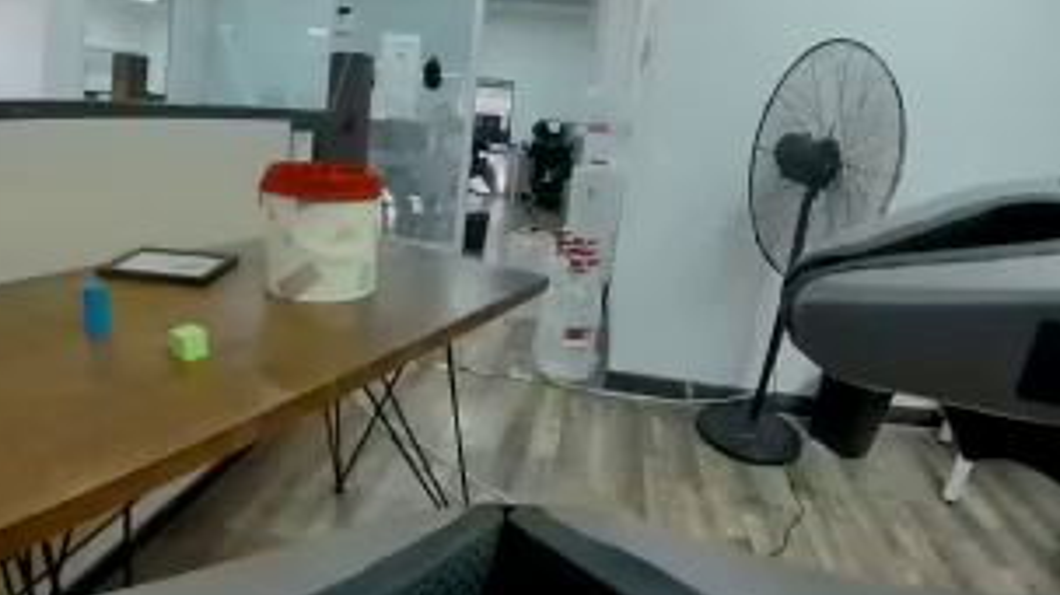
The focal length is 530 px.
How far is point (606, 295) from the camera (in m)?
2.19
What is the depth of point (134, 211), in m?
1.02
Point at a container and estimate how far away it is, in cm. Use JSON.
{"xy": [320, 215], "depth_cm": 74.1}
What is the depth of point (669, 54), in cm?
185.4
